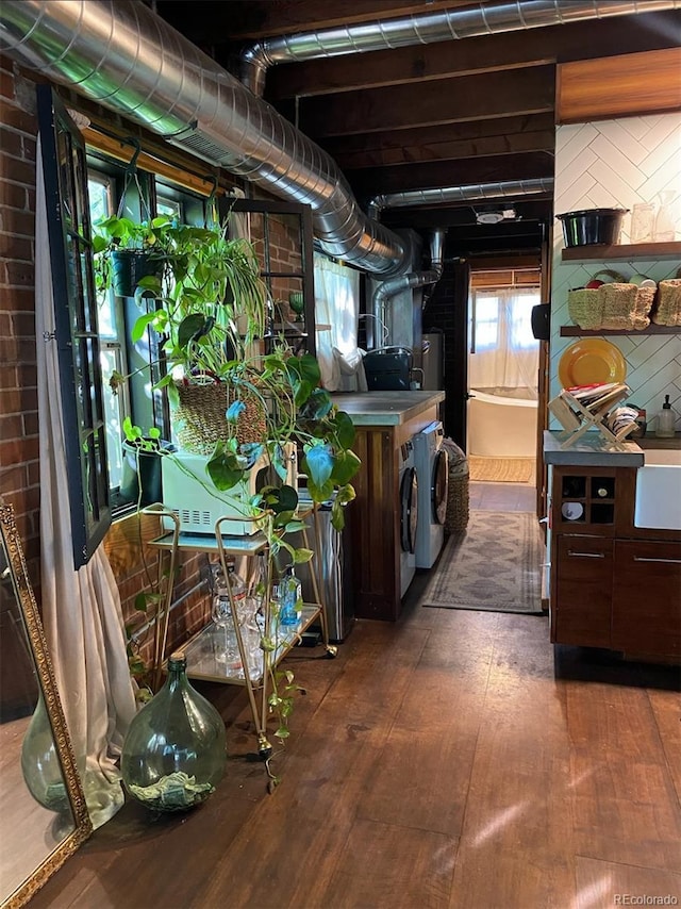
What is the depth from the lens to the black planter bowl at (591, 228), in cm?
275.8
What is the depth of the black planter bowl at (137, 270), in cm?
216.4
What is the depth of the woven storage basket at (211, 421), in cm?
220.9
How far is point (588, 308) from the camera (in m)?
2.859
